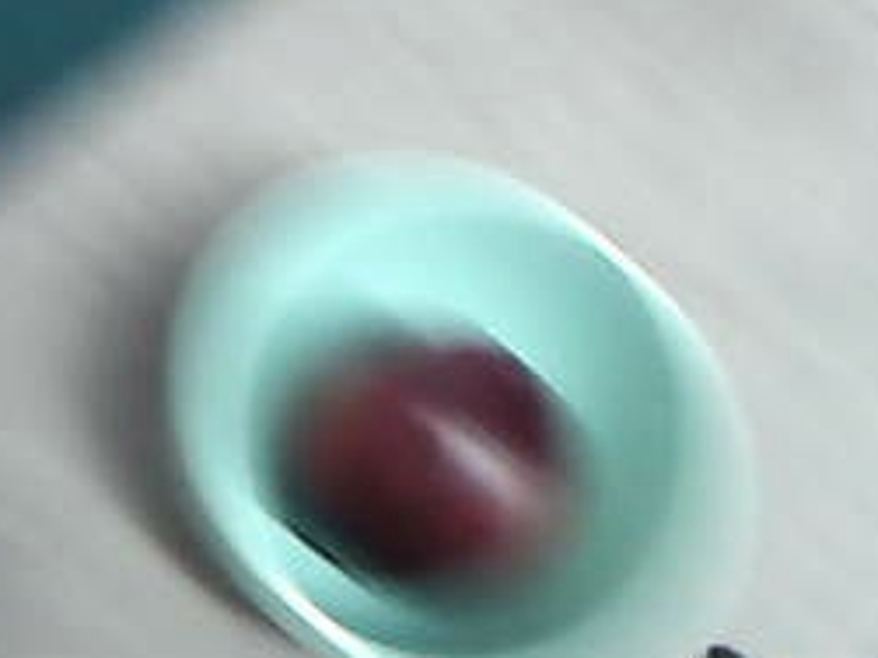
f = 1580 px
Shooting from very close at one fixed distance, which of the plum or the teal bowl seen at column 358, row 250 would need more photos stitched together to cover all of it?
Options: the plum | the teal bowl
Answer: the teal bowl
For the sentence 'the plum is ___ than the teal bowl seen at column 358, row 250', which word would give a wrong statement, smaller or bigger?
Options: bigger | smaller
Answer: bigger
